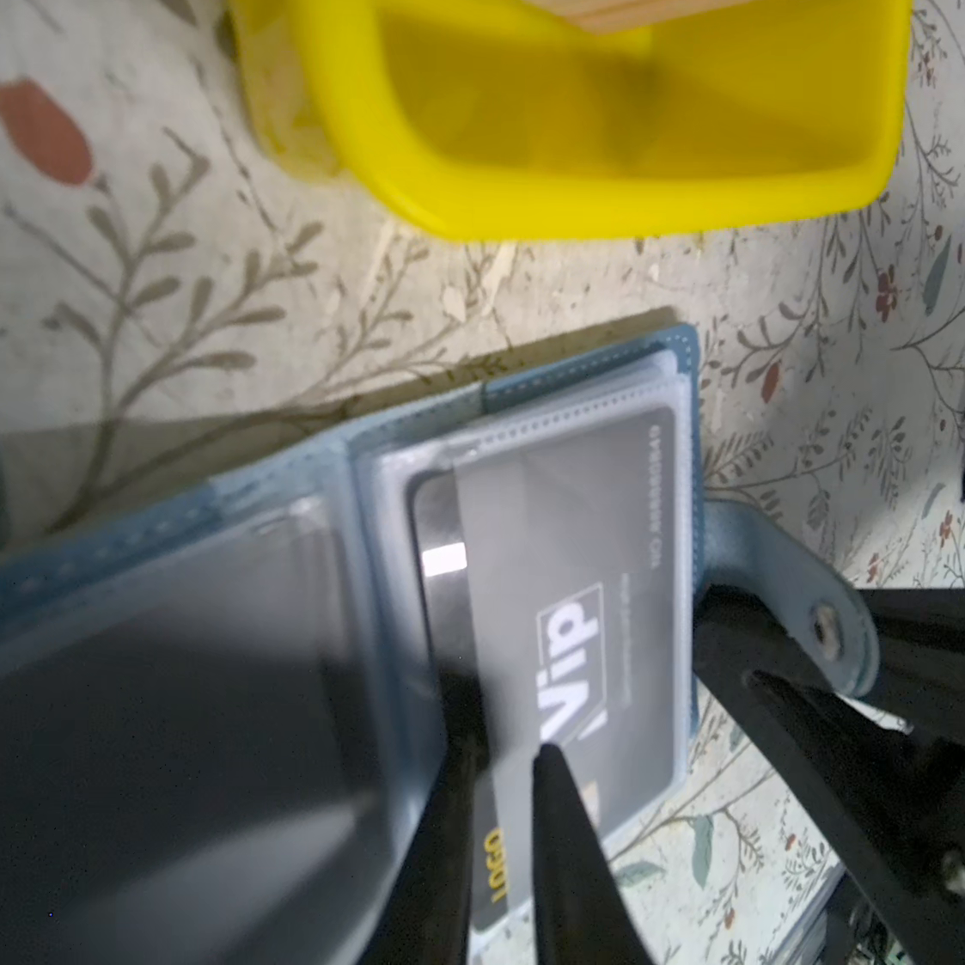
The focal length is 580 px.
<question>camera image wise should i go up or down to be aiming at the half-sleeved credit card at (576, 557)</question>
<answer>up</answer>
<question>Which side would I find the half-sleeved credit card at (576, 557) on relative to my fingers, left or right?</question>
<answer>right</answer>
